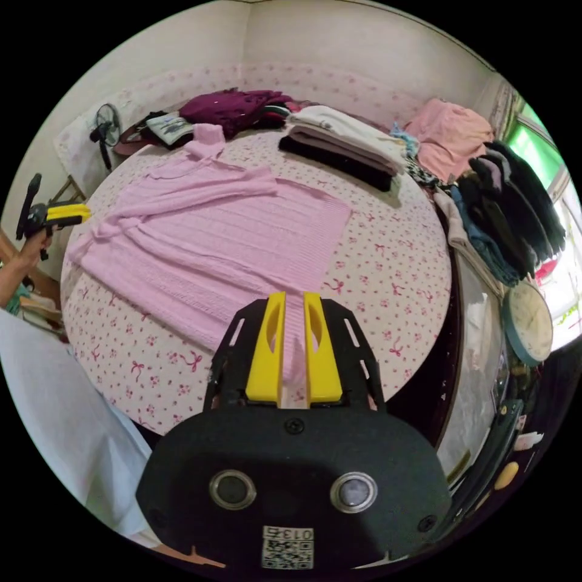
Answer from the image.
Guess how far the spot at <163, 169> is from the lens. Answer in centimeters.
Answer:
36.1 centimeters, roughly.
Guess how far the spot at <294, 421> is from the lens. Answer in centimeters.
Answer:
4.6 centimeters, roughly.
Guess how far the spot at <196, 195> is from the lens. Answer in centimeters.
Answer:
32.5 centimeters, roughly.
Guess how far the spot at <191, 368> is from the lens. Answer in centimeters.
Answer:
21.3 centimeters, roughly.
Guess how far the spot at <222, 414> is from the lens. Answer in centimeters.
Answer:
4.6 centimeters, roughly.
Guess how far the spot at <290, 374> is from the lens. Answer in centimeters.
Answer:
21.6 centimeters, roughly.
